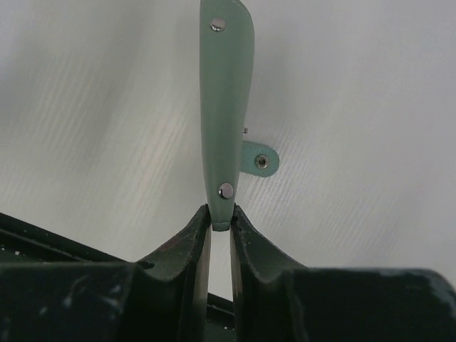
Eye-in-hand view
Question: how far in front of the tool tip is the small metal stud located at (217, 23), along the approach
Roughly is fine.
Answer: ~45 mm

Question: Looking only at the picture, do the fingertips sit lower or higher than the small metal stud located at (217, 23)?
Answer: lower

